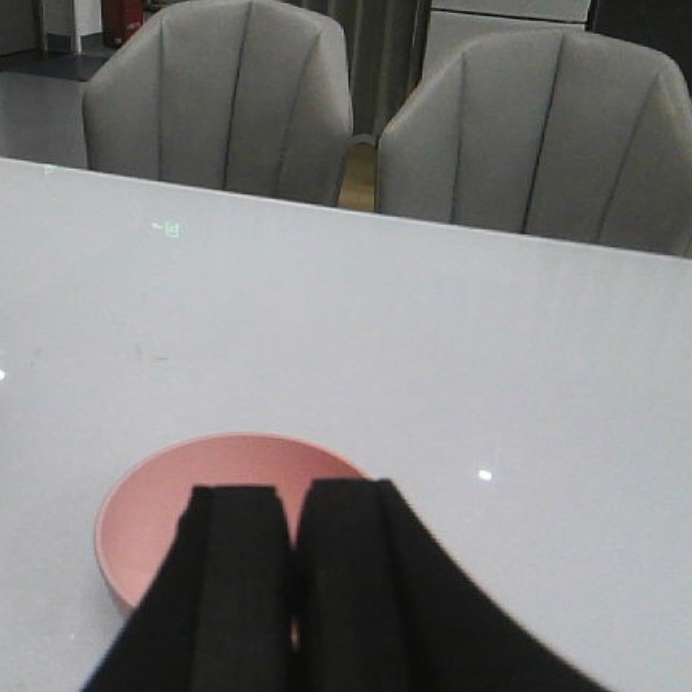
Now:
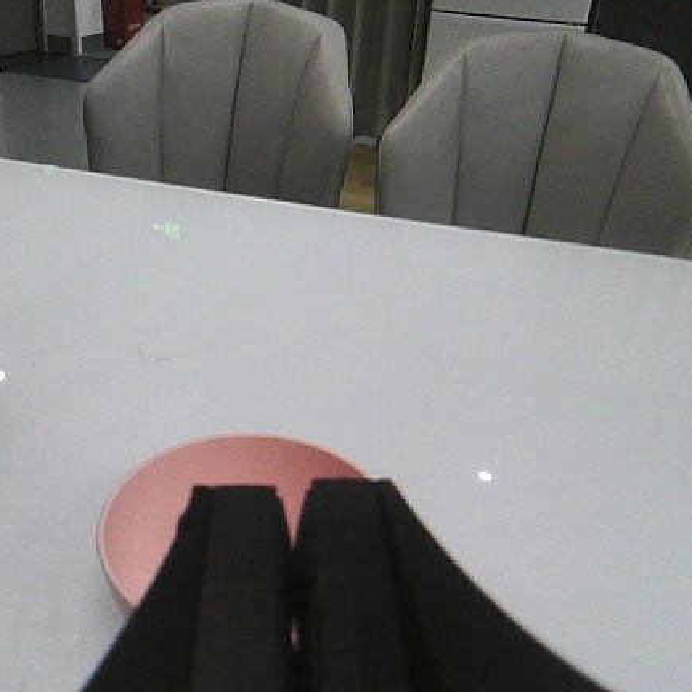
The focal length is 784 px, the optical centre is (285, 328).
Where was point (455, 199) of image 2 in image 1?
[454, 198]
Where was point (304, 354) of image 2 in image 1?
[303, 352]
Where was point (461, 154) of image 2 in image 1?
[460, 153]
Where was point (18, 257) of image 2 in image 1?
[16, 256]
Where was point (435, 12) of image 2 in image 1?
[435, 10]
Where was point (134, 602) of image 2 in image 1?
[132, 603]
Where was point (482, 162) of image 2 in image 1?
[481, 161]
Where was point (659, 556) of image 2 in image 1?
[659, 555]
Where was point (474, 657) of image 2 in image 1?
on the gripper
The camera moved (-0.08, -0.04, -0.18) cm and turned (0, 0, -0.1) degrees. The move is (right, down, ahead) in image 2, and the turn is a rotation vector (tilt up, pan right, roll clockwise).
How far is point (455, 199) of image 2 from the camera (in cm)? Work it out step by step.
Match in image 1: (454, 198)
Lens distortion: small
With the camera's turn undone = (454, 198) rotated by (0, 0, 0.1) degrees = (454, 198)
Disparity in x = 454 − 455 = -1 px, too small to triangulate
Depth ≈ 123.0 cm
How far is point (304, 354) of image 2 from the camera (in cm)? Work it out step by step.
Match in image 1: (303, 352)
Lens distortion: small
With the camera's turn undone = (303, 352) rotated by (0, 0, 0.1) degrees = (303, 352)
Disparity in y = 352 − 354 = -2 px, too small to triangulate
Depth ≈ 62.2 cm
